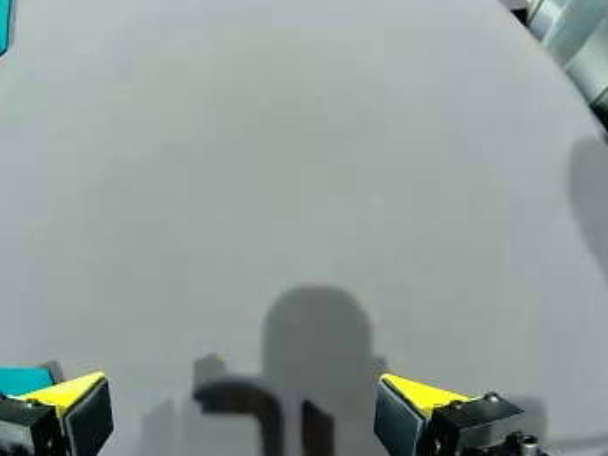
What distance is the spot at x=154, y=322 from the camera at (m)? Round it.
0.23 m from the camera.
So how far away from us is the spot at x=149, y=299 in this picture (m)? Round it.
Looks like 0.24 m.
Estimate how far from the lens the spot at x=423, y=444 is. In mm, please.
It's about 79 mm away.
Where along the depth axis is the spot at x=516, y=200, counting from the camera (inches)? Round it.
Around 11 in.
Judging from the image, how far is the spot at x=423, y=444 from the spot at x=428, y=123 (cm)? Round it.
Estimated: 28 cm.
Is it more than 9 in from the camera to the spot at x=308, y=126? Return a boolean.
true
